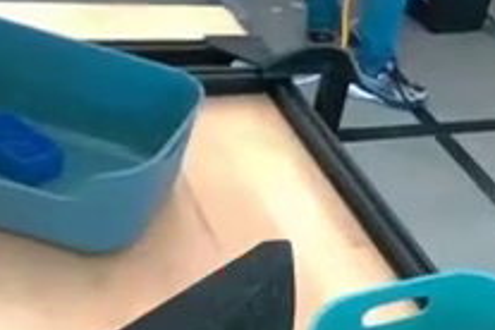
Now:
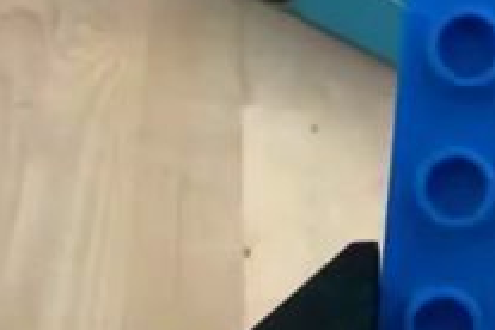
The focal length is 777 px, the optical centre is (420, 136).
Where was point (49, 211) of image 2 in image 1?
out of view
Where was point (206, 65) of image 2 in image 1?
out of view
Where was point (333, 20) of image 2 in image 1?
out of view
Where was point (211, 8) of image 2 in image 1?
out of view
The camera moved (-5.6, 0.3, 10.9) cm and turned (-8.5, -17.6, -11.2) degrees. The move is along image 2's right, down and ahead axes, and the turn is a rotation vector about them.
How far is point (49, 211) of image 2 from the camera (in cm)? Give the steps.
Same point in image 1: out of view, so can't triangulate
Depth ≈ 32.0 cm
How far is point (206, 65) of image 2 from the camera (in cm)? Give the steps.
Same point in image 1: out of view, so can't triangulate
Depth ≈ 40.2 cm
